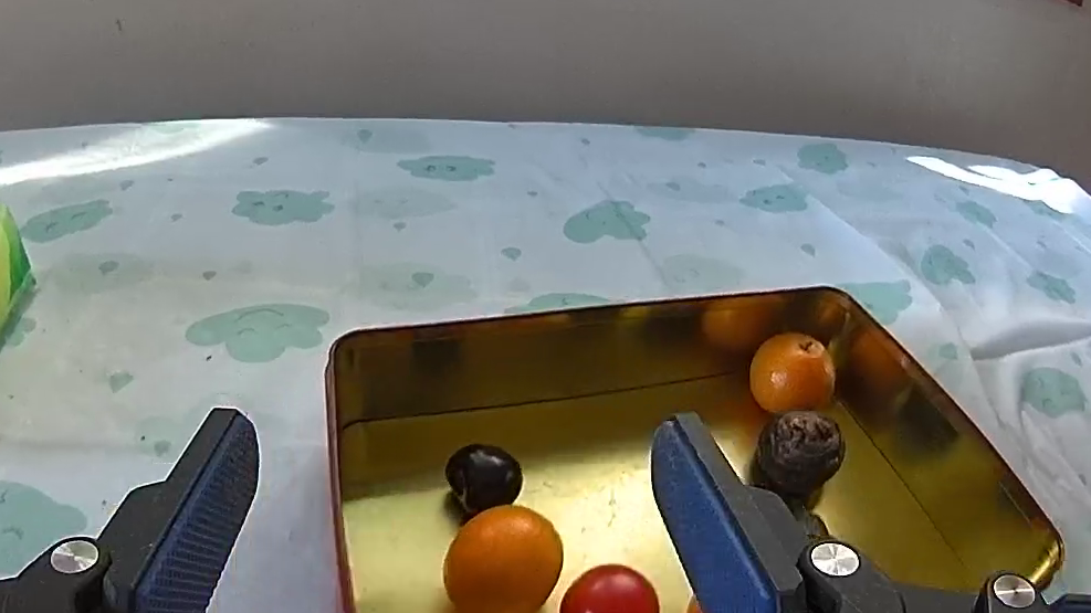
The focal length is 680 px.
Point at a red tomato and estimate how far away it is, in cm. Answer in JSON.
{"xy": [605, 611], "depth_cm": 17.4}
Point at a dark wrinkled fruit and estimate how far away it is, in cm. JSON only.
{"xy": [482, 476], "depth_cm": 22.5}
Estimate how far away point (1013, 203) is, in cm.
50.9
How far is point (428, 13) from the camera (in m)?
0.62
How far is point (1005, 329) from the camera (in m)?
0.33
